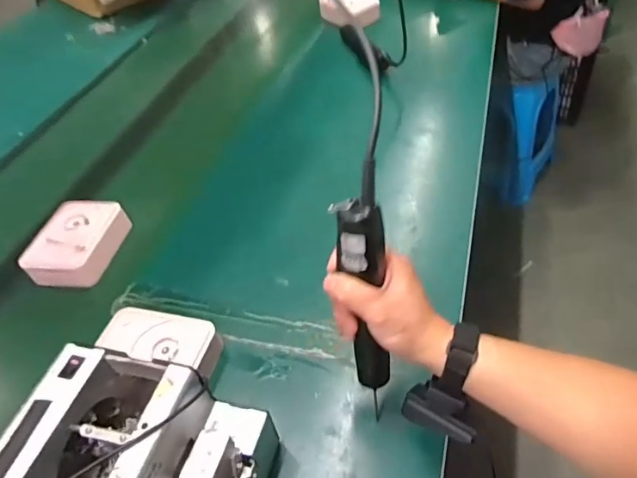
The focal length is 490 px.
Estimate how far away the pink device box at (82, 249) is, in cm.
70.7
